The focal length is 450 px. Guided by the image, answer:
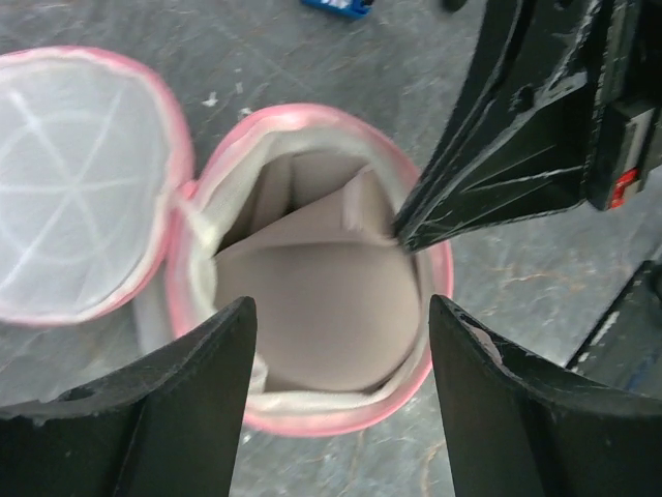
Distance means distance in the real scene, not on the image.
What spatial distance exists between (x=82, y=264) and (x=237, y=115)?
13.9cm

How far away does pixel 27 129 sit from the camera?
0.253 m

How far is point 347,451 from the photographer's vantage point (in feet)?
1.032

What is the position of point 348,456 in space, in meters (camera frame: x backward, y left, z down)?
(-0.315, -0.012, 0.147)

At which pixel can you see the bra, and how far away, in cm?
[316, 311], 22.8 cm

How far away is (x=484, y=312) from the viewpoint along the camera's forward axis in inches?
14.40

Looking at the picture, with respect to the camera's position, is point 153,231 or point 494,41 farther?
point 153,231

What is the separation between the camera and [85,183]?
0.260 meters

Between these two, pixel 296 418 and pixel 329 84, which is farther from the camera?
pixel 329 84

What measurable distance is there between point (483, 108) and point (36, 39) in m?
0.272

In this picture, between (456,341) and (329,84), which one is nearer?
(456,341)

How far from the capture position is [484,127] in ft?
0.539

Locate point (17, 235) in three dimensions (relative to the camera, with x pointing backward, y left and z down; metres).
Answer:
(-0.249, 0.172, -0.007)

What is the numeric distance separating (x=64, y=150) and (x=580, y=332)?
42.5 centimetres

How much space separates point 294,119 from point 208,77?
0.412ft

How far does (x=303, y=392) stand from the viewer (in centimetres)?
23.5

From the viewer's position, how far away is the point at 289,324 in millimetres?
230

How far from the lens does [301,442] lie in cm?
30.4
